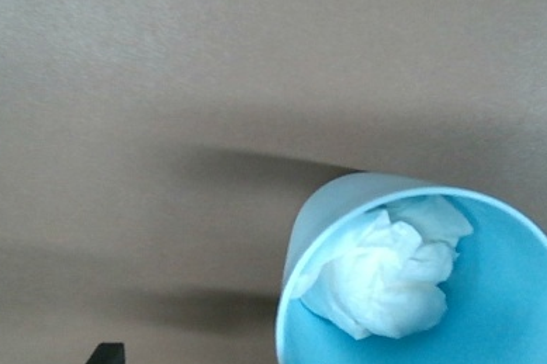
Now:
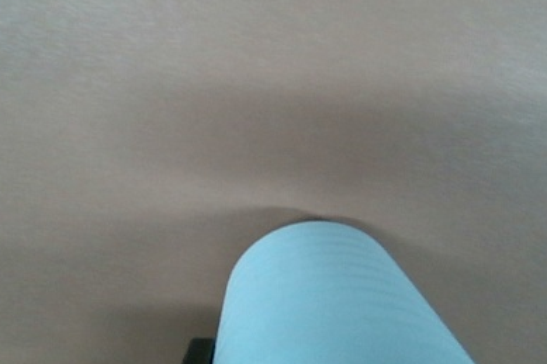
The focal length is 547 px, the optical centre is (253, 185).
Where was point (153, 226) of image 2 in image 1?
[302, 204]
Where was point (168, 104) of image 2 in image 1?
[316, 99]
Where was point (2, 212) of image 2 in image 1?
[173, 197]
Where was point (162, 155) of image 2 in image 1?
[310, 142]
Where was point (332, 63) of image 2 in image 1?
[453, 60]
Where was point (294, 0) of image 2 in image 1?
[422, 8]
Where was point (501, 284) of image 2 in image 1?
out of view
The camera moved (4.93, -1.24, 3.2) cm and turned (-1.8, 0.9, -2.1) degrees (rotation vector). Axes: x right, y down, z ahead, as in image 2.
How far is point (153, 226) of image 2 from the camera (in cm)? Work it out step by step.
Match in image 1: (302, 204)
Lens distortion: small
Without the rotation = (302, 204) rotated by (1.8, -0.9, 2.1) degrees = (293, 188)
Parallax in x = 293 - 153 = 140 px
Pixels from centre = 293 - 253 = 40 px
Depth = (focal length * move right - pixels from centre * move ahead) / parallax = (547 * 4.93 - 40 * 3.2) / 140 = (2696.71 - 128) / 140 = 2568.71 / 140 = 18.3 cm
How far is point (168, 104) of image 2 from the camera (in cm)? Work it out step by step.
Match in image 1: (316, 99)
Lens distortion: small
Without the rotation = (316, 99) rotated by (1.8, -0.9, 2.1) degrees = (311, 84)
Parallax in x = 311 - 168 = 143 px
Pixels from centre = 311 - 253 = 58 px
Depth = (focal length * move right - pixels from centre * move ahead) / parallax = (547 * 4.93 - 58 * 3.2) / 143 = (2696.71 - 185.6) / 143 = 2511.11 / 143 = 17.6 cm
